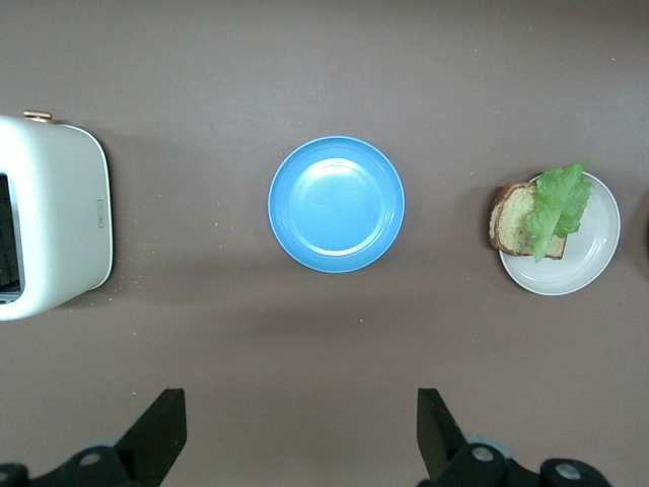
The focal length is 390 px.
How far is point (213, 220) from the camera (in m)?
0.585
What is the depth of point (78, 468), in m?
0.099
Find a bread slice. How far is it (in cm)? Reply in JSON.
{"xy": [510, 237], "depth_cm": 57.5}
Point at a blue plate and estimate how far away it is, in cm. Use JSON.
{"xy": [337, 202], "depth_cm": 58.8}
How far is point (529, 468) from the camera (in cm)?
70.4
